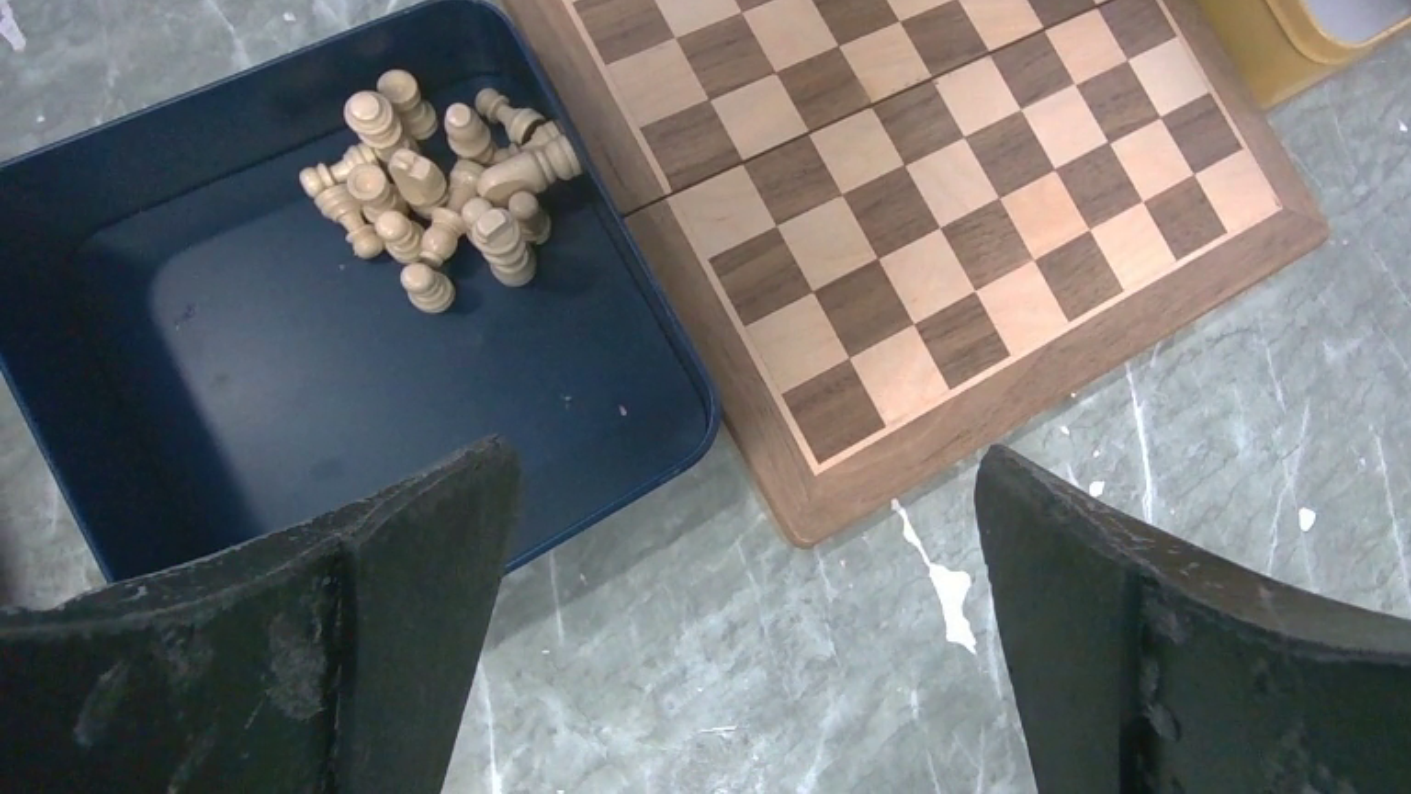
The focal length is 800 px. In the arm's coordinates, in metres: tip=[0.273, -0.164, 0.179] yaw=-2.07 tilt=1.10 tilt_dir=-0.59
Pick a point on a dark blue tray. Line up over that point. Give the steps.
Dark blue tray: pixel (241, 388)
Where the gripper would land: (684, 487)
Gap right in the picture: about -0.166 m
Gap up in the picture: about 0.033 m
Picture right, in the arm's axes = (cos(yaw), sin(yaw)) = (cos(-2.07), sin(-2.07)) = (-0.479, -0.878)
Picture up, in the arm's axes = (-sin(yaw), cos(yaw)) = (0.878, -0.479)
Move = gap right * picture right + gap up * picture up = -0.166 * (-0.479, -0.878) + 0.033 * (0.878, -0.479) = (0.108, 0.130) m
Target = tip + move = (0.273, -0.164) + (0.108, 0.130) = (0.381, -0.034) m
Length of the move = sqrt(0.108^2 + 0.130^2) = 0.169 m
Lined up to begin with (within 0.02 m)? 0.169 >= 0.02, so no
